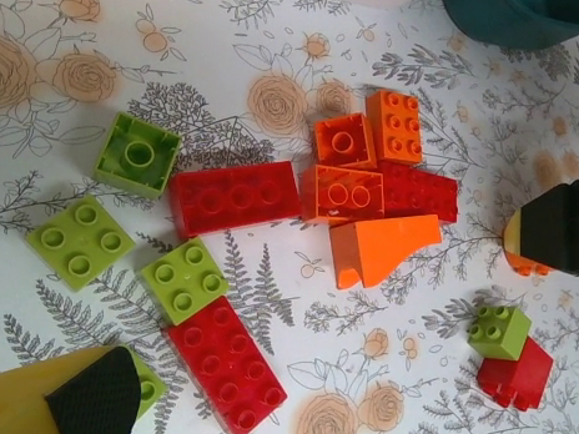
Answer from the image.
**If the robot pushed the lime brick @ x=81, y=238 sideways toward the red lego @ x=212, y=341, would it push to the left or right, as seen by the camera?**
Right

**To switch this shot from landscape to portrait, suppose you rotate it a quarter turn to the right, clockwise. Would the red lego @ x=212, y=341 then sit above or below the lime brick @ x=81, y=238?**
Below

**If y counts upward from the bottom of the image, does max(y of the red lego @ x=212, y=341, y of the lime brick @ x=81, y=238) equal the y of the red lego @ x=212, y=341?**
No

